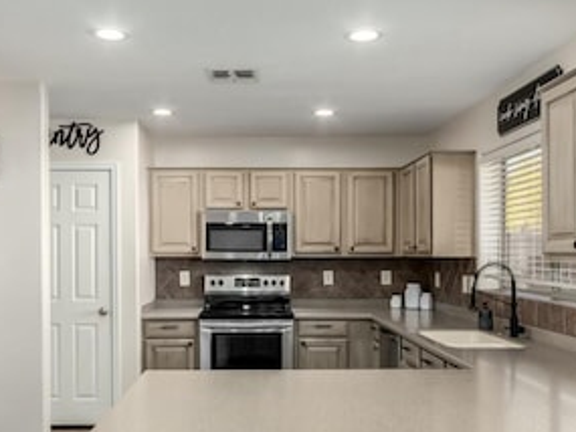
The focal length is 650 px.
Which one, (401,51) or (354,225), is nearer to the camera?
(401,51)

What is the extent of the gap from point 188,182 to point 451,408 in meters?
3.88

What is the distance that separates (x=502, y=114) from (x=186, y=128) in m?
2.46

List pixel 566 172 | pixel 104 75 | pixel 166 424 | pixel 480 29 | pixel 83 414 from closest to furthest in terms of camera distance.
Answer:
pixel 166 424
pixel 566 172
pixel 480 29
pixel 104 75
pixel 83 414

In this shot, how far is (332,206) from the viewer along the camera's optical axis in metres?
5.59

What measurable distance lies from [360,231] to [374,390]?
3437mm

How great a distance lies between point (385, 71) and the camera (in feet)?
12.3

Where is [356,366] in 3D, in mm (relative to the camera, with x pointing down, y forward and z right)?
(1158, 4990, 514)

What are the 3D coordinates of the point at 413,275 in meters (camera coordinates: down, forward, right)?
(0.54, 5.85, 1.09)

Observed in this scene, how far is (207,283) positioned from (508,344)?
2.83 metres

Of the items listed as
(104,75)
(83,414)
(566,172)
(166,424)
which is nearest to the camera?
(166,424)

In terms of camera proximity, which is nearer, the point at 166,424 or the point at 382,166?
the point at 166,424

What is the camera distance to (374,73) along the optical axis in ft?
12.4

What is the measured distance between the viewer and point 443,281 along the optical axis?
210 inches

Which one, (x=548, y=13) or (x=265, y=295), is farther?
(x=265, y=295)

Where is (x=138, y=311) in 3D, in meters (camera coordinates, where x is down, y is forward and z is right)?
(0.76, 5.01, -1.18)

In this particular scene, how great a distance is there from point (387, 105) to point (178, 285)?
7.90 feet

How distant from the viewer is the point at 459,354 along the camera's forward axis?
3.07 metres

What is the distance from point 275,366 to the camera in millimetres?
4962

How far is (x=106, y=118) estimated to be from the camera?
193 inches

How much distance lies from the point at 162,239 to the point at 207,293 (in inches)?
23.9

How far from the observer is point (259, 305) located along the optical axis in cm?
545

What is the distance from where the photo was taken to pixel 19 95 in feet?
12.8
